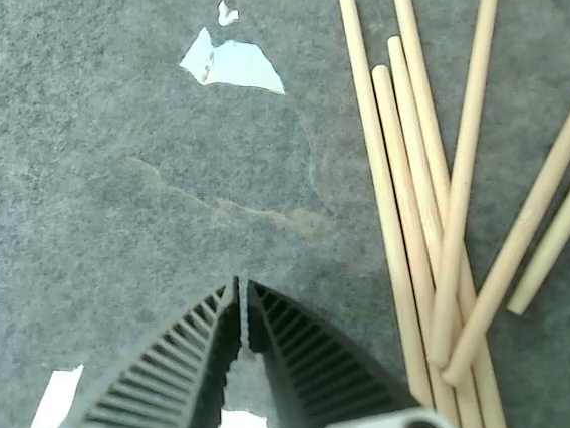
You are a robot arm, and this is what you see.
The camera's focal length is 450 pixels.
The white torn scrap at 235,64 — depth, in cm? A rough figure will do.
18
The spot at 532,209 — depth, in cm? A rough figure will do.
14
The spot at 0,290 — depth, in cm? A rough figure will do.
17
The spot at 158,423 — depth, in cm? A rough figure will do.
8
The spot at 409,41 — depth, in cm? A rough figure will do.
16
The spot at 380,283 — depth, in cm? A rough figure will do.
15
